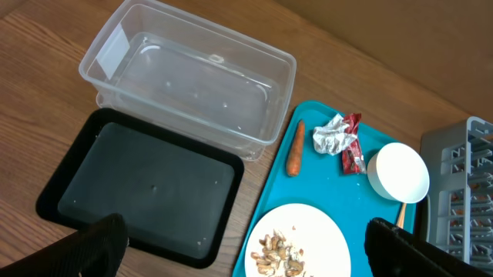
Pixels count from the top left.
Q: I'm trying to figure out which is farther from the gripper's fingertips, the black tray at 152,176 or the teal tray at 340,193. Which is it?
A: the teal tray
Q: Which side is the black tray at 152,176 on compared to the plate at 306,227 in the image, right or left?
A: left
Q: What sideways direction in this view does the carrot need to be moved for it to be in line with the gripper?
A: left
